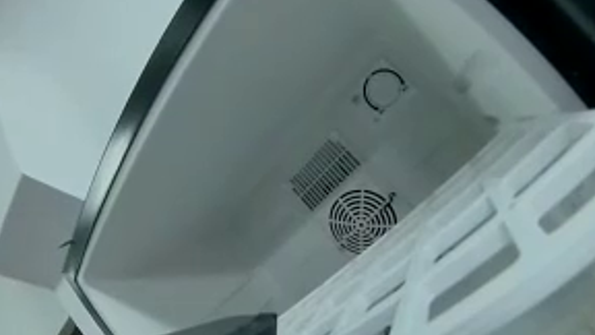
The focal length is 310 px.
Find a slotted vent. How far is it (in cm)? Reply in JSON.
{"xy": [331, 164], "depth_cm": 36.0}
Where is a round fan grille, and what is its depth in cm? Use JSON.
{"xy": [362, 216], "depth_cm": 35.4}
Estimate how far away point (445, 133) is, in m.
0.313
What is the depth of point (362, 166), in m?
0.348
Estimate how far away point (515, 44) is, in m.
0.103
